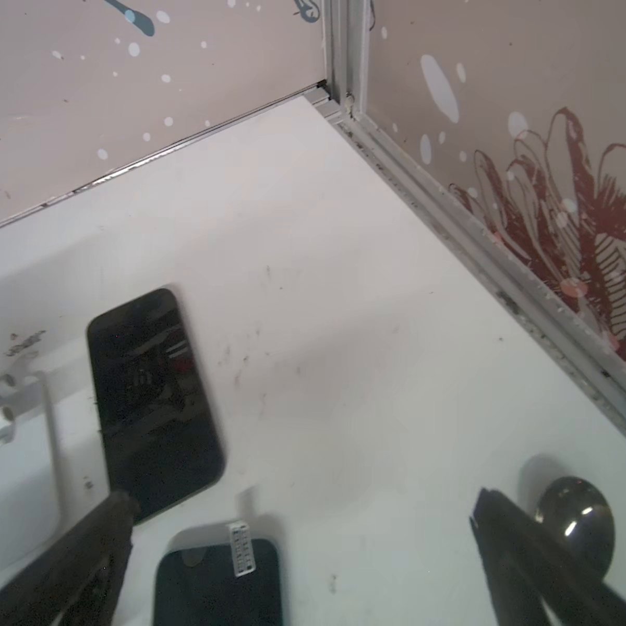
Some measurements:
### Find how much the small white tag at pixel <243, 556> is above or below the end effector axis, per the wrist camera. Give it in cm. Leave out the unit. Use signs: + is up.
-11.5

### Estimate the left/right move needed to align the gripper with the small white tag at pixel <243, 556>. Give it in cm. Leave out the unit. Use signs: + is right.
-3.3

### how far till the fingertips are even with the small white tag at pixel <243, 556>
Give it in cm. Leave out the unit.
5.4

